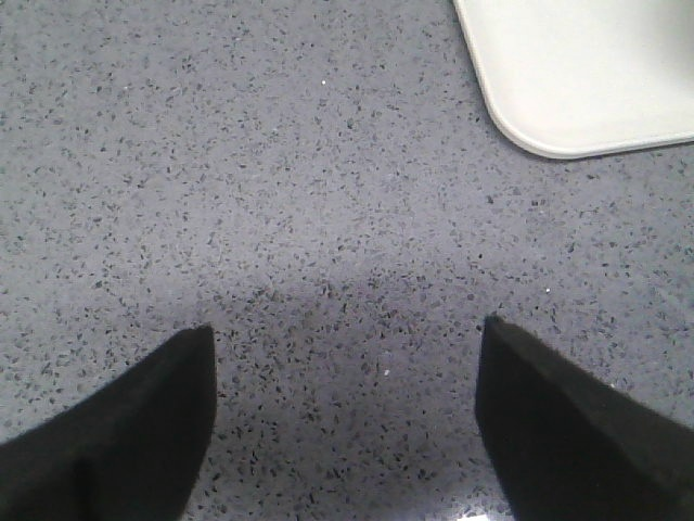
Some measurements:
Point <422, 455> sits 8 inches from the camera.
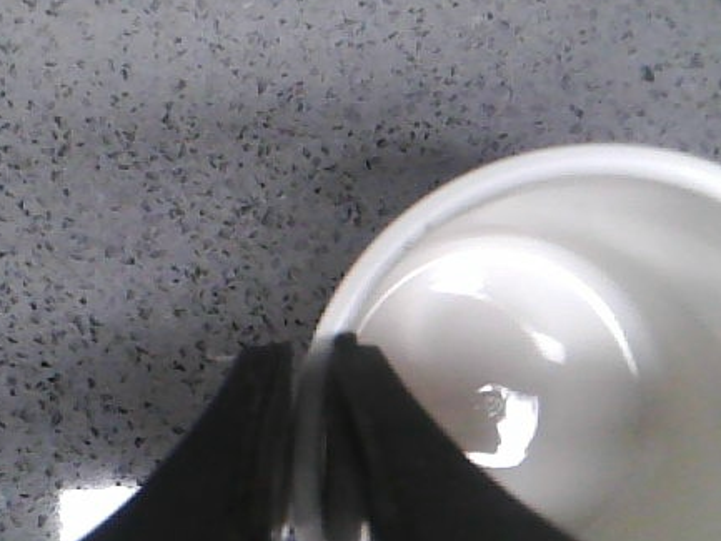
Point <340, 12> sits 8 inches from the camera.
